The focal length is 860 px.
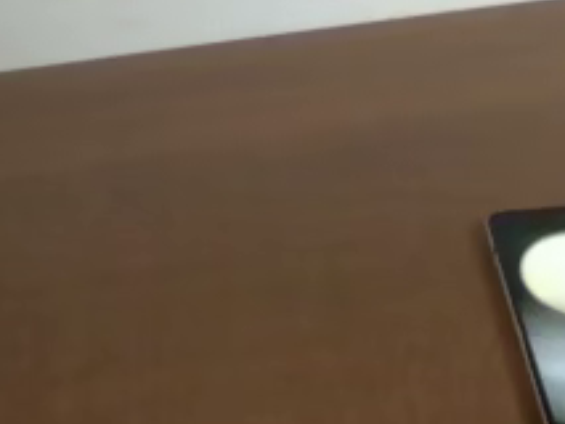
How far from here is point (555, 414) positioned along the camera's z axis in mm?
308

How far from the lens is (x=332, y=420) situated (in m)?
0.324

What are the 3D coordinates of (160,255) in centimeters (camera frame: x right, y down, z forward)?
(-5.8, 2.0, 41.6)

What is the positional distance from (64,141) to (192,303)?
18.0 cm

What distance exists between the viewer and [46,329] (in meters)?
0.381

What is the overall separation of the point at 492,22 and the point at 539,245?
0.875 feet

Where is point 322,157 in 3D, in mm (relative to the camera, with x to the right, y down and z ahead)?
(22, -31, 475)

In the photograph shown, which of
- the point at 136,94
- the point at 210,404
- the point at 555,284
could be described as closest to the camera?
the point at 210,404

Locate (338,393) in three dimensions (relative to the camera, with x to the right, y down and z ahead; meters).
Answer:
(0.021, 0.068, 0.334)

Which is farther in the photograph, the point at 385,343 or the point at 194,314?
the point at 194,314

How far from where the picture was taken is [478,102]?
50.9 centimetres

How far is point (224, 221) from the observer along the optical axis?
436mm

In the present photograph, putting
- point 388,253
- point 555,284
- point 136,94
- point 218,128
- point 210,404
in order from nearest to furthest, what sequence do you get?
1. point 210,404
2. point 555,284
3. point 388,253
4. point 218,128
5. point 136,94

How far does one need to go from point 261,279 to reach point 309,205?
6.1 centimetres

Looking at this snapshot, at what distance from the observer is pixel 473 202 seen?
0.428 metres

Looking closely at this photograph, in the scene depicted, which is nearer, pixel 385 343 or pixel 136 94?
pixel 385 343

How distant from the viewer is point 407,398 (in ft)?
1.079

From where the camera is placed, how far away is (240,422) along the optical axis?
32.8cm

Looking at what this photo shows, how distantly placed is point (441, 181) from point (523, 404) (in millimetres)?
152

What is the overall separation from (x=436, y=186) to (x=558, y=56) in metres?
0.170

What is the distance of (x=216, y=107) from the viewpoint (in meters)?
0.538

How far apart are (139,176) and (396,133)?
146 millimetres
